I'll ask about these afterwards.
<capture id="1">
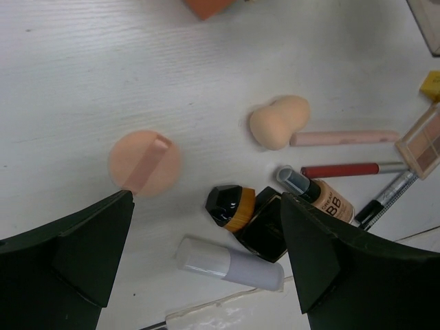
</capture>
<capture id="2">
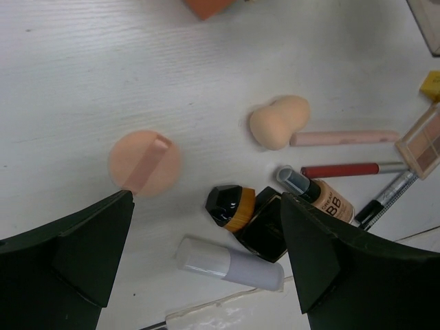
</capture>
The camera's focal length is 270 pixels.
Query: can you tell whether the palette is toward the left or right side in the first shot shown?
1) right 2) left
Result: 1
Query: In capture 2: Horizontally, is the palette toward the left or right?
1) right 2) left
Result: 1
